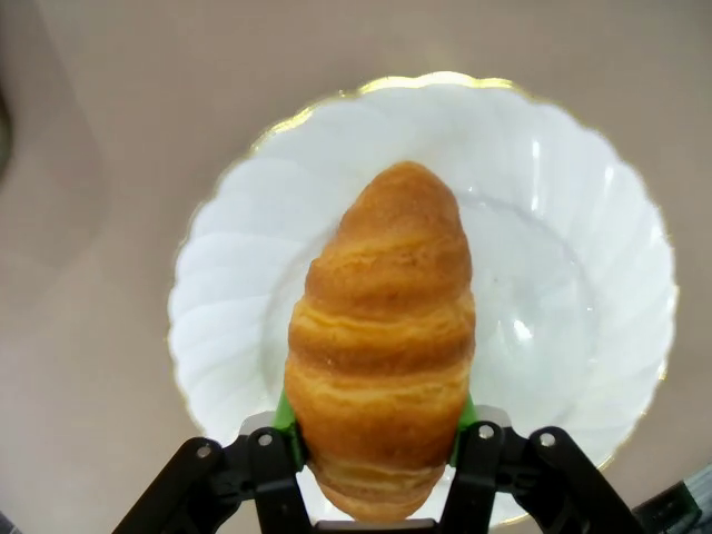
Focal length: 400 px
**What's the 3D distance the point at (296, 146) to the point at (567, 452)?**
Approx. 12.4 cm.

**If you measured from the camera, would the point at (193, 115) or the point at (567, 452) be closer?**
The point at (567, 452).

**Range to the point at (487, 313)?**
Approx. 15.0 cm.

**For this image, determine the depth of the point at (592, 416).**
Approx. 16.1 cm.

